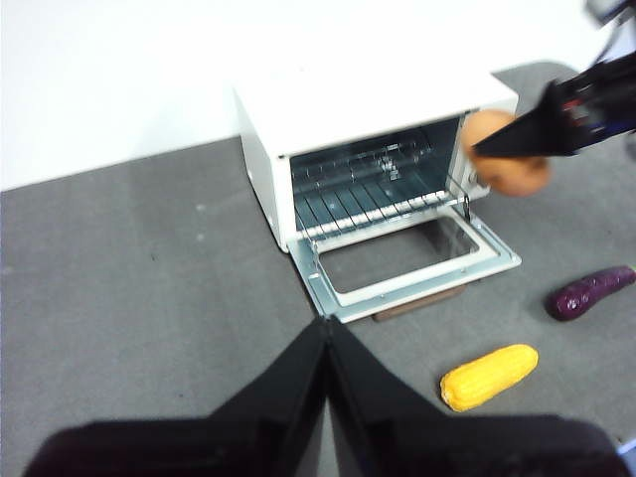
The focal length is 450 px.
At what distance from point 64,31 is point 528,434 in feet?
2.779

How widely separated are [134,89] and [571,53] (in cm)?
106.5

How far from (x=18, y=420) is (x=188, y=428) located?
0.604 meters

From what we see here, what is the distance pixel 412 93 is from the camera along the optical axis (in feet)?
2.040

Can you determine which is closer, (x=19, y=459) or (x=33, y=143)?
(x=19, y=459)

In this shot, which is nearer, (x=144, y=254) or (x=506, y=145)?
(x=506, y=145)

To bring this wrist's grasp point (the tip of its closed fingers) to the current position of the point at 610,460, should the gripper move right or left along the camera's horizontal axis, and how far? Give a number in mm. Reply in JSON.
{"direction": "right", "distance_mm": 31}

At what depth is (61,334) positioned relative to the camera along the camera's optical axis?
0.603m

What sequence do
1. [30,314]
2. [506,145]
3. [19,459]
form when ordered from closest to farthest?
[506,145]
[19,459]
[30,314]

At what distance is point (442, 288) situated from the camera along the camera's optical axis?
58.8 cm

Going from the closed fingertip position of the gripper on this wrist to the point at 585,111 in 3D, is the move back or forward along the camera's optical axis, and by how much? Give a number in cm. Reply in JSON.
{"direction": "forward", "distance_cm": 25.5}

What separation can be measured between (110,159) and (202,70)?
245mm

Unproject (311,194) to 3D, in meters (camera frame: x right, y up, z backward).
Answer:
(-0.023, 0.073, -0.727)

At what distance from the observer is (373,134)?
570 mm

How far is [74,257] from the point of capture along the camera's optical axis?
2.294ft

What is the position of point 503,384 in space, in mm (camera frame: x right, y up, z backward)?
(202, -165, -515)

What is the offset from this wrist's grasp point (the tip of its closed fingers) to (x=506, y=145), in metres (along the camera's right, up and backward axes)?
(0.174, 0.120, -0.315)

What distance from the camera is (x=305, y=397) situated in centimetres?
8.8

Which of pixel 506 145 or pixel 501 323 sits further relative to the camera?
pixel 501 323

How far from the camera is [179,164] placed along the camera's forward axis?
0.864 metres

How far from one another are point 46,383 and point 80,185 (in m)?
0.399

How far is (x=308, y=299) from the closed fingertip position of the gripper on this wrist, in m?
0.518

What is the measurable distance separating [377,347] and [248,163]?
366mm

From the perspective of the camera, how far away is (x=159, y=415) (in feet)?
1.718

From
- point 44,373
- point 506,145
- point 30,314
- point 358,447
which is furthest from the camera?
point 30,314

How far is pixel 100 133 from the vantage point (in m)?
0.824

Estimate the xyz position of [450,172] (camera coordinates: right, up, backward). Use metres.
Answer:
(0.193, 0.103, -0.695)
